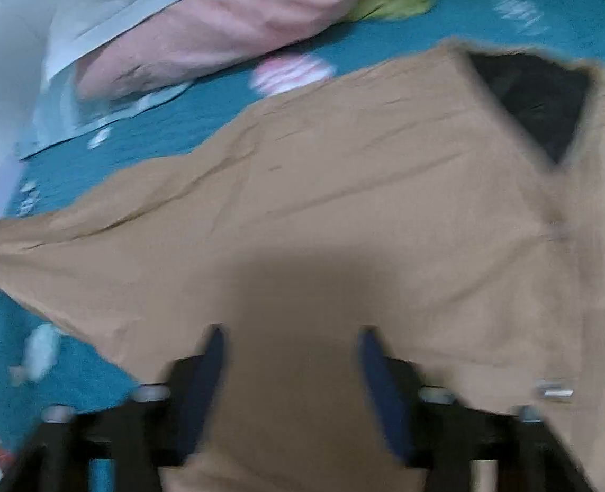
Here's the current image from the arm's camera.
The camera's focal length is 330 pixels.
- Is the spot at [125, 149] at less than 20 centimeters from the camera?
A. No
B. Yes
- A
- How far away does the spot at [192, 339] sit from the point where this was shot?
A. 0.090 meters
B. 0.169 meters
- B
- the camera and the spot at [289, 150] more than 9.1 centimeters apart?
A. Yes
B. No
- A
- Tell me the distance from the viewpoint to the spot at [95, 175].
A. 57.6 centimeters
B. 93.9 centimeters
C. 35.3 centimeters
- C
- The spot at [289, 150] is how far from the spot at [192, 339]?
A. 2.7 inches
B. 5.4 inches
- B
